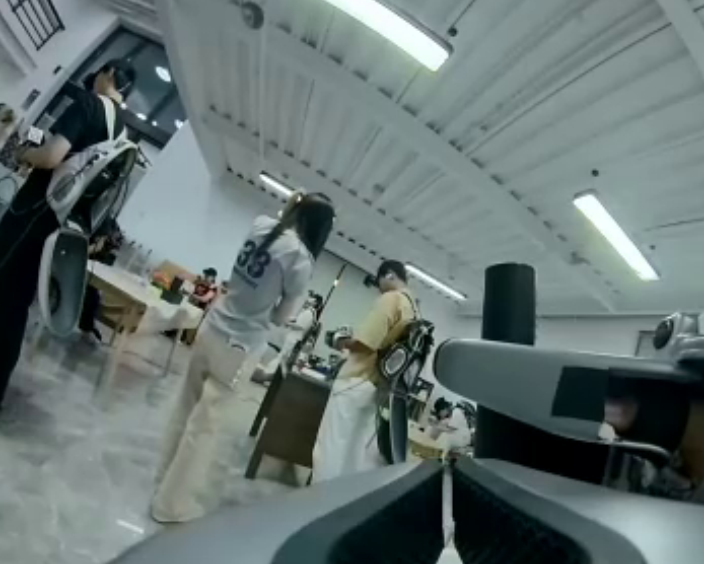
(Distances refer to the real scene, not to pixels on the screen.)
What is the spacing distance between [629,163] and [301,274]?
2253 millimetres

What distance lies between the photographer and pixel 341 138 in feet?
10.714

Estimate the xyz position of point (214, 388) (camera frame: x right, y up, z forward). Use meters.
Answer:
(-0.553, -0.400, 1.173)

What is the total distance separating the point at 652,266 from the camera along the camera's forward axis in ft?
5.725

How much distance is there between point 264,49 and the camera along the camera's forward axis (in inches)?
87.44

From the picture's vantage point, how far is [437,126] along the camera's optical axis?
236.8 cm

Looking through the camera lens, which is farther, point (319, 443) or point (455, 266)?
point (455, 266)

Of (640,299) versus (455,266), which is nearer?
(640,299)

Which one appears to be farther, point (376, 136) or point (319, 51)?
point (376, 136)

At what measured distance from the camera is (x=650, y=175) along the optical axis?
1.450 meters

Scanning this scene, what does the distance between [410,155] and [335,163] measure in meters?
1.189

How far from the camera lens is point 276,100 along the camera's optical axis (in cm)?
315.5

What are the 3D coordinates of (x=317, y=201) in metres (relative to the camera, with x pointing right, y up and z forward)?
(-0.143, 0.320, 1.252)

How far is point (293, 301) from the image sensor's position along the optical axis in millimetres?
1240

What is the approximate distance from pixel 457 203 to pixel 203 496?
3.341 meters

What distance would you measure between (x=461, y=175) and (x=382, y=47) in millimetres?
1187

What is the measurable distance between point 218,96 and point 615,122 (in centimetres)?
417.0

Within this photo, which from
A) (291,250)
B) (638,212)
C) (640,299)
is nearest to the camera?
(291,250)

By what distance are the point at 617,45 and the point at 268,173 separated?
4.228m

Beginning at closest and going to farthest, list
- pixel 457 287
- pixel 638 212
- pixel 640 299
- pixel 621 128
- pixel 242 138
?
1. pixel 621 128
2. pixel 638 212
3. pixel 640 299
4. pixel 242 138
5. pixel 457 287

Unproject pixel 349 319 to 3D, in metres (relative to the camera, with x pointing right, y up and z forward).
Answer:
(-0.050, -0.696, 5.768)

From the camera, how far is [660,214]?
1.616 m

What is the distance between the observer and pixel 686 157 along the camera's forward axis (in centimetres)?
114.1
